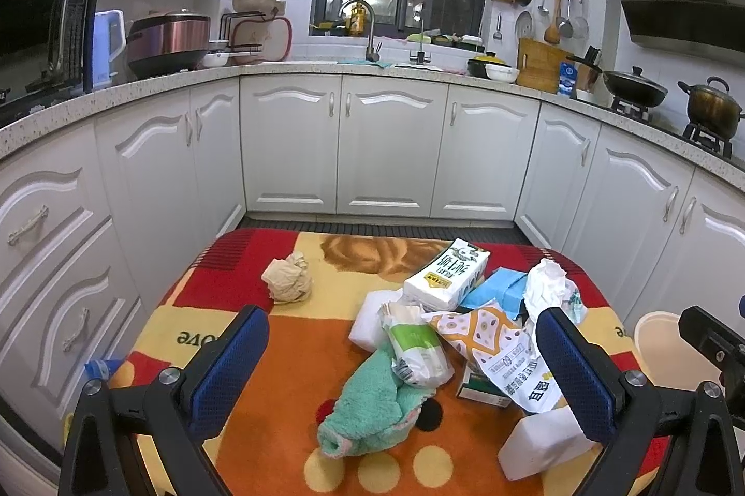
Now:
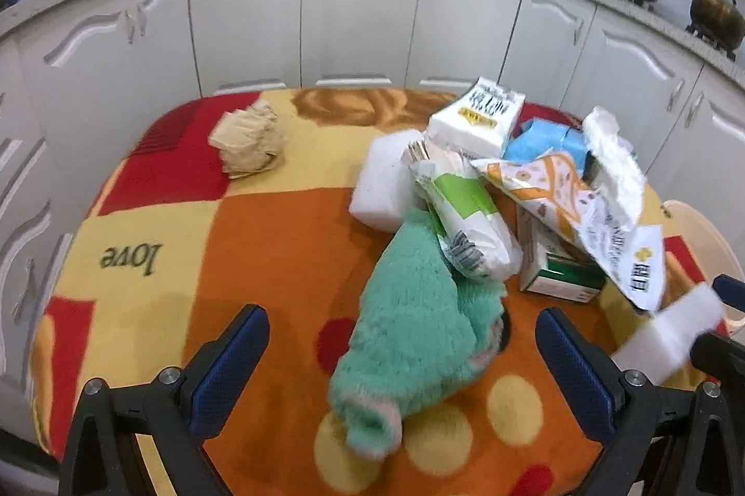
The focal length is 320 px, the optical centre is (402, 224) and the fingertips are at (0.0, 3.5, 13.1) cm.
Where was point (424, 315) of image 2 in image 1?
[370, 398]
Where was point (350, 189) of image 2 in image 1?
[351, 322]
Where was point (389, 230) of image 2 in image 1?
[371, 352]
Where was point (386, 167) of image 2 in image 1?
[371, 314]
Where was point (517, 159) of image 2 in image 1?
[471, 306]
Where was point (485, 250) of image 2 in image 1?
[414, 369]
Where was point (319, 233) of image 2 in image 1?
[328, 348]
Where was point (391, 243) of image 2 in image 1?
[366, 360]
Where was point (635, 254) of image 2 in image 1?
[542, 374]
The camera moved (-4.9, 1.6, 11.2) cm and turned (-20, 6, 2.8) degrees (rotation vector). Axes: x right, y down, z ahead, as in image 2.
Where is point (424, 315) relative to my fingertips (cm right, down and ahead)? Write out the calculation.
In image 1: (370, 398)
Lens distortion: significant, but it mostly cancels in the depth
Without the rotation = (370, 398) rotated by (20, -6, -2.8) degrees = (346, 275)
Disparity in x = 346 - 424 = -78 px
Pixels from centre = 346 - 402 = -56 px
Depth = (focal length · move right - pixels from centre · move ahead) / disparity = (320 · (-4.9) - (-56) · 11.2) / (-78) = (-1568 - (-627.2)) / (-78) = -940.8 / (-78) = 12.1 cm
Right of the camera = (x - centre x) · depth / focal length = (424 - 402) · 12.1 / 320 = 0.8 cm
Down from the camera = (y - centre y) · depth / focal length = (315 - 224) · 12.1 / 320 = 3.4 cm
From the fingertips = (right, down, depth) - fingertips = (0.8, 3.4, 12.1) - (0.0, 3.5, 13.1) = (0.8, -0.1, -1.0) cm
Between the fingers? yes
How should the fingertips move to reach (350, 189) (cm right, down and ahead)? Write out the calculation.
In image 1: (351, 322)
Lens distortion: small
Without the rotation = (351, 322) rotated by (20, -6, -2.8) degrees = (321, 211)
Disparity in x = 321 - 350 = -29 px
Pixels from centre = 321 - 402 = -81 px
Depth = (focal length · move right - pixels from centre · move ahead) / disparity = (320 · (-4.9) - (-81) · 11.2) / (-29) = (-1568 - (-907.2)) / (-29) = -660.8 / (-29) = 22.8 cm
Right of the camera = (x - centre x) · depth / focal length = (350 - 402) · 22.8 / 320 = -3.7 cm
Down from the camera = (y - centre y) · depth / focal length = (189 - 224) · 22.8 / 320 = -2.5 cm
From the fingertips = (right, down, depth) - fingertips = (-3.7, -2.5, 22.8) - (0.0, 3.5, 13.1) = (-3.7, -6.0, 9.7) cm
Between the fingers? no
